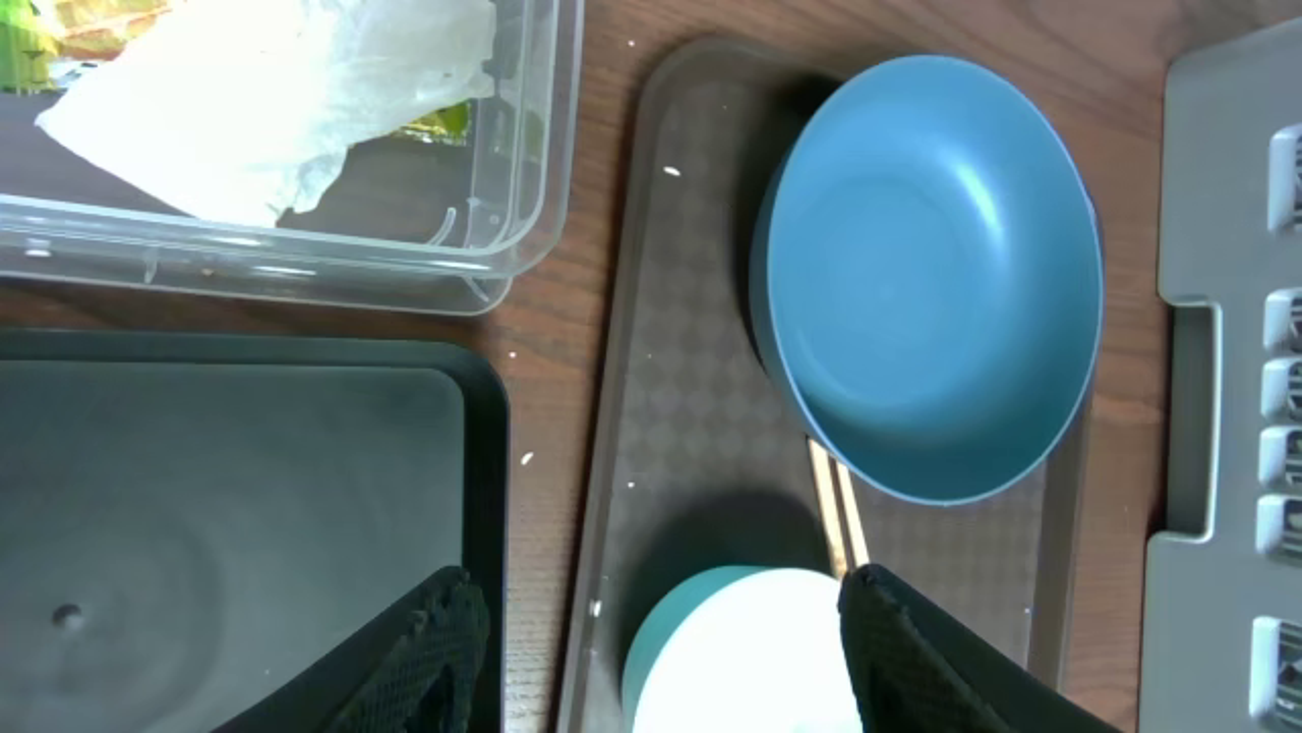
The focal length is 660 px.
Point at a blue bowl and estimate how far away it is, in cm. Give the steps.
Location: (928, 255)
Edge pixels: (836, 456), (1032, 104)
Apparent span = √((1032 - 836)² + (456 - 104)²) = 403 px
Physical span ≈ 19.7 cm
Distance = focal length · physical span / apparent span = 660 · 19.7 / 403 = 32.3 cm
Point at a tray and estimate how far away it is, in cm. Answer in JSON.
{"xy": [702, 505], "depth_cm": 30.3}
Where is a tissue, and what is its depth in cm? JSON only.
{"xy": [224, 115], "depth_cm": 19.0}
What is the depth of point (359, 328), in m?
0.25
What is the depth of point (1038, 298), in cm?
34.8
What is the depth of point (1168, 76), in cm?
43.9
